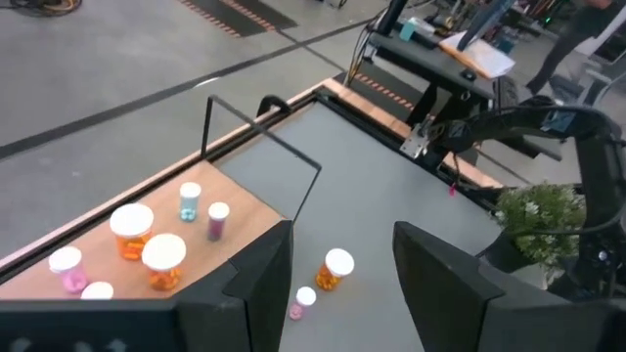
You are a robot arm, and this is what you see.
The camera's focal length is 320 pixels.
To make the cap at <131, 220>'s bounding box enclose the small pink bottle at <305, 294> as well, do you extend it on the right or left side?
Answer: right
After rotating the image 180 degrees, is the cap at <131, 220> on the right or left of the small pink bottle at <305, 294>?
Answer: right
